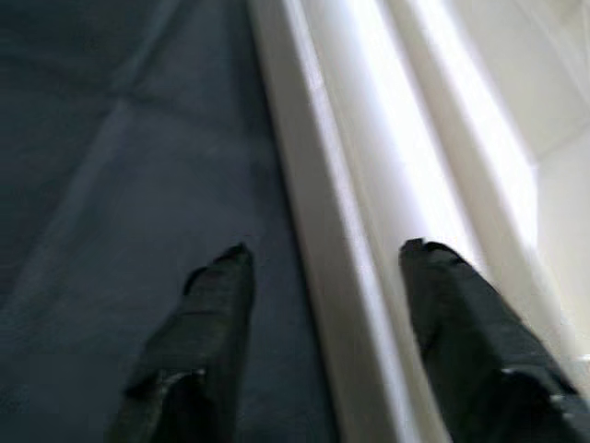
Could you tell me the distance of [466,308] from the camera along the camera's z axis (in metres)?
0.068

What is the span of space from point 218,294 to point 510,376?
0.052 meters

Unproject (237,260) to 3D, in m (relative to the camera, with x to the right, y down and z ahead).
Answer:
(-0.013, 0.010, 0.082)

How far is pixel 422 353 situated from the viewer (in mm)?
72

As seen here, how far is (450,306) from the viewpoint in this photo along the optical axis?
71 millimetres

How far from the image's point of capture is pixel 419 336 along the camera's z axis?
0.074 metres

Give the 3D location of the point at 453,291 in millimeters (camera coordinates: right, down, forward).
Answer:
(32, 15, 74)

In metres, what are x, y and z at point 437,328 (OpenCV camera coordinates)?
(0.027, 0.021, 0.070)

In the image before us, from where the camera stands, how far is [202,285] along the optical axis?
73 mm

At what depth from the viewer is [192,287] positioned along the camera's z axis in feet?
0.241

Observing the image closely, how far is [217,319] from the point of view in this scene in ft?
0.222

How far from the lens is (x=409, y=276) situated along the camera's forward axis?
0.274 feet

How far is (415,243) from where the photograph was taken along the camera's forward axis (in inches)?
3.34
